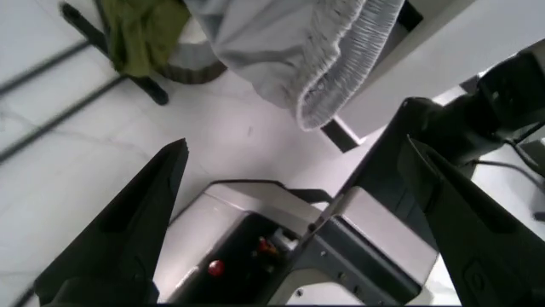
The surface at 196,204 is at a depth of 558 millimetres.
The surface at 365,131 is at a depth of 883 millimetres.
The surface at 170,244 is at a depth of 522 millimetres.
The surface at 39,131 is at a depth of 709 millimetres.
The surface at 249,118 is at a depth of 920 millimetres.
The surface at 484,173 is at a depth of 1184 millimetres.
